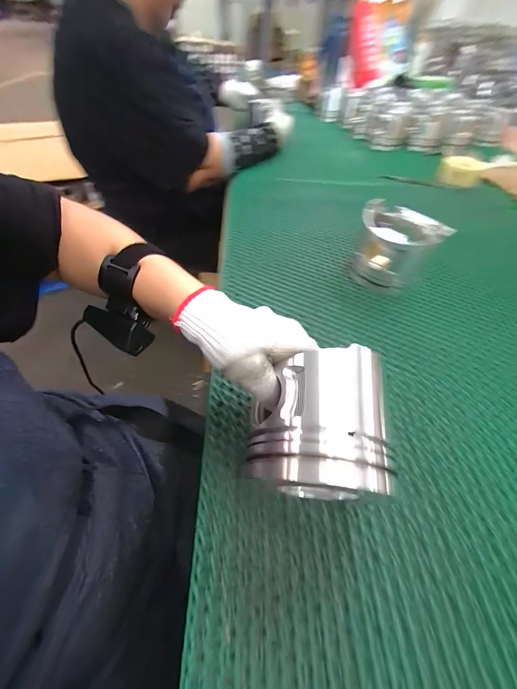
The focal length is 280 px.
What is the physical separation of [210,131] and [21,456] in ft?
2.509

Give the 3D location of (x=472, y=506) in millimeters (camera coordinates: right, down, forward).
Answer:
(195, 147, 258)

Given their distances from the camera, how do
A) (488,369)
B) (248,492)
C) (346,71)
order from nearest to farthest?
(248,492)
(488,369)
(346,71)

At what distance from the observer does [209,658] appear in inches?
7.57

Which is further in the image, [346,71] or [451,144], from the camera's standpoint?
[346,71]

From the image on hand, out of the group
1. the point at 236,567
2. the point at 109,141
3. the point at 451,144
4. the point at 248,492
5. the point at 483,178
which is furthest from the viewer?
the point at 451,144

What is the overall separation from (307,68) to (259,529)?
5.425ft

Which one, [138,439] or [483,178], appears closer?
[138,439]

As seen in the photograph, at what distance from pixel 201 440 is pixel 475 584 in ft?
1.165

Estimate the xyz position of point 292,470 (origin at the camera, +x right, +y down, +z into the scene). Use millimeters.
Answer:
(20, 76, 172)

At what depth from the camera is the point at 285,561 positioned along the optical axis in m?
0.228

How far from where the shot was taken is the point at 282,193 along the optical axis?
0.666 m

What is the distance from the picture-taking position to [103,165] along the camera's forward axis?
2.335 feet

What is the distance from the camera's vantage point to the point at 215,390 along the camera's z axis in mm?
325

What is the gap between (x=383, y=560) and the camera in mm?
230

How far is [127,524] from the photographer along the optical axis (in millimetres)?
305

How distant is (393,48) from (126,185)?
1308 mm

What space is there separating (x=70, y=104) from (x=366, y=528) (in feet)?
2.956

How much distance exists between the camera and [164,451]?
1.430 feet

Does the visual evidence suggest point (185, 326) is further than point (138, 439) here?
No

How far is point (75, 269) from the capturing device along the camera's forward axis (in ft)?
0.913

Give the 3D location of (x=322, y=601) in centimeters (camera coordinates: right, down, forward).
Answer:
(4.8, 19.3, 21.4)

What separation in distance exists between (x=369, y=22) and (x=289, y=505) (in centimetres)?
166.9
